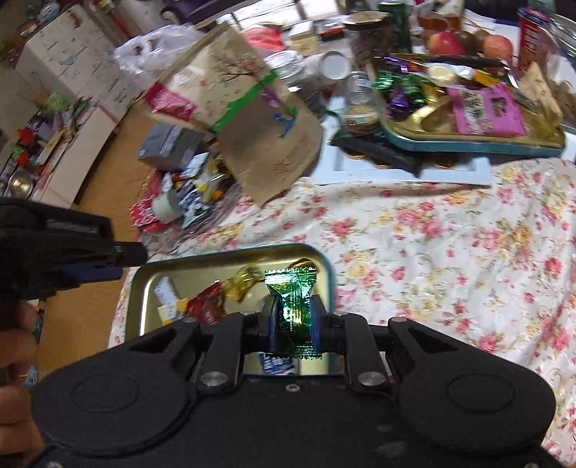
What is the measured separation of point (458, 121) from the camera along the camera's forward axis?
0.266 metres

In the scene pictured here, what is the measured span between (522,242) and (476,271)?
7.3cm

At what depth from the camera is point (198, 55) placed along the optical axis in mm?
276

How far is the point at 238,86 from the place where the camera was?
294 millimetres

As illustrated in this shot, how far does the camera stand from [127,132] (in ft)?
4.989

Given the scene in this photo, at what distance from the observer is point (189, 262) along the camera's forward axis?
1.156 ft

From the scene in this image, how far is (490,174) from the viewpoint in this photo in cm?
25.5

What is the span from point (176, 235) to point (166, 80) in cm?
22.6

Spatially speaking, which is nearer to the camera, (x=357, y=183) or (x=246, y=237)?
(x=357, y=183)

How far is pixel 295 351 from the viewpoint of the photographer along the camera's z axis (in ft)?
0.353

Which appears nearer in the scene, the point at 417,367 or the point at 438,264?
the point at 417,367

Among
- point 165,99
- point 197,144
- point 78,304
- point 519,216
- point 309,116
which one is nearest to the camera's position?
point 519,216

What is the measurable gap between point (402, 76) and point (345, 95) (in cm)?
9.9

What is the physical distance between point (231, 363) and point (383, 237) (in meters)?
0.256

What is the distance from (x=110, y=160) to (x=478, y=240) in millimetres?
1919

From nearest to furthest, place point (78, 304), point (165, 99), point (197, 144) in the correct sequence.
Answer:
1. point (165, 99)
2. point (197, 144)
3. point (78, 304)

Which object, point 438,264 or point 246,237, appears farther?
point 246,237

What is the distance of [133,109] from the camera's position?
1725mm

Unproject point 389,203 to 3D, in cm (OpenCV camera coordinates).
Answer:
(11.4, -4.0, 30.7)

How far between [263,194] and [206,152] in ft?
0.521

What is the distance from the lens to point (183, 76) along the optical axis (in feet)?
0.896

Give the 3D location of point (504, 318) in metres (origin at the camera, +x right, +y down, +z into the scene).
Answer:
(0.209, 0.082, 0.199)

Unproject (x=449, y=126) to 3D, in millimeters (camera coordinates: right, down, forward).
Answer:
(192, -136, 273)
